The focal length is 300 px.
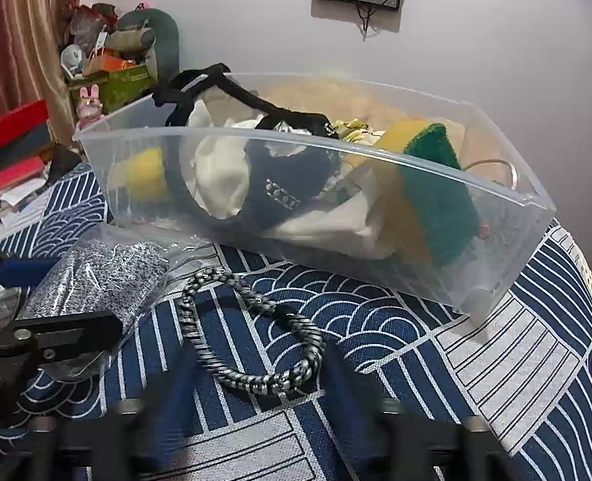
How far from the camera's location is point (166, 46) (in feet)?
4.27

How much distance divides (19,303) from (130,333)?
0.333 ft

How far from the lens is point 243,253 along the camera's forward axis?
166mm

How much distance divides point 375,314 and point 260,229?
0.07m

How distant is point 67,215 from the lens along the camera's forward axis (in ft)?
0.67

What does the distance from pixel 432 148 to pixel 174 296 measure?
13.8cm

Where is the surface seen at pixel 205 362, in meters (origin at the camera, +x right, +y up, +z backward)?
(-0.037, -0.050, -0.113)

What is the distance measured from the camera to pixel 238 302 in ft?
0.46

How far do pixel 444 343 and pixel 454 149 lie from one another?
178 mm

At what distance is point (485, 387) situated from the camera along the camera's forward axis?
0.11 metres

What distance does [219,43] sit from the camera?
53.64 inches

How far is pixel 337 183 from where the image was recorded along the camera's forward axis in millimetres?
119

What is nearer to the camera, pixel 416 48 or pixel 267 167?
pixel 267 167

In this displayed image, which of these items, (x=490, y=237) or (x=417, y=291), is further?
(x=417, y=291)

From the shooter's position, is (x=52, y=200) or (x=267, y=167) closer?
(x=267, y=167)

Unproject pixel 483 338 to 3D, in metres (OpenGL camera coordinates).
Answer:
(0.098, -0.046, -0.127)

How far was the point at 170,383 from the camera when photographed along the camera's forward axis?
0.08m
